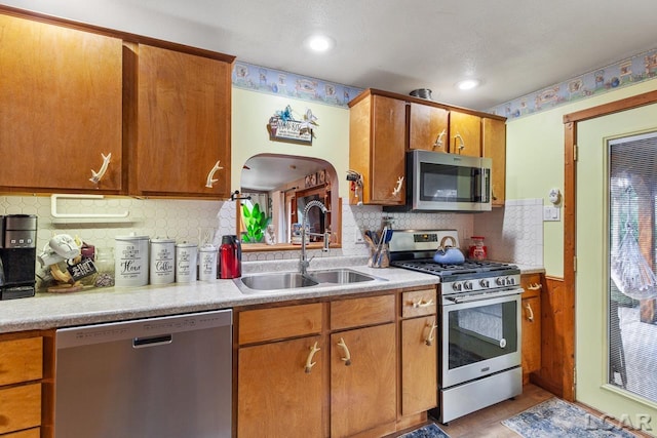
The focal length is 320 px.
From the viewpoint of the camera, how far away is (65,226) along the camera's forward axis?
5.72 ft

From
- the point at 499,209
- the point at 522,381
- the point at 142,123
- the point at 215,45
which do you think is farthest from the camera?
the point at 499,209

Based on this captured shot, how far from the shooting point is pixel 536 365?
246cm

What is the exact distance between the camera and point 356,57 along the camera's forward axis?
2.04 m

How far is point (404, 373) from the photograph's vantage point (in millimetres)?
1903

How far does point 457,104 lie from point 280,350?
253 cm

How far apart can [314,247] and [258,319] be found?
904mm

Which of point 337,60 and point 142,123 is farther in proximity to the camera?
point 337,60

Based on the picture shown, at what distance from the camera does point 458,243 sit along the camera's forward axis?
9.62 ft

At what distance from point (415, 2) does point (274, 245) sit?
1643 millimetres

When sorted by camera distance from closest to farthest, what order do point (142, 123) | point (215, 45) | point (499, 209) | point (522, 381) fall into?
point (142, 123), point (215, 45), point (522, 381), point (499, 209)

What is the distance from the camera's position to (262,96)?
219 centimetres

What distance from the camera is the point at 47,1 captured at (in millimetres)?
1529

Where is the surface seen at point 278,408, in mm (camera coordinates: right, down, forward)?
(-245, 933, 1581)

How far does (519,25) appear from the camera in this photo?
1.68 metres

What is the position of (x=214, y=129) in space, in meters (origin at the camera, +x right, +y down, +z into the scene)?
(-0.62, -0.48, 1.74)

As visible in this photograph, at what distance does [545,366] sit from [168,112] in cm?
311

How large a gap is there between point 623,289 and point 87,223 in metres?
3.26

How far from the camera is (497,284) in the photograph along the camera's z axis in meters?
2.21

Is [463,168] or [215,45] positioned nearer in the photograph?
[215,45]

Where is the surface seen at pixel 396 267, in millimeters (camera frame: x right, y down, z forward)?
(513, 363, 2420)

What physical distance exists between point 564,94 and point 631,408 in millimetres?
2135

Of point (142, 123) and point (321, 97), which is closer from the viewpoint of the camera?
point (142, 123)
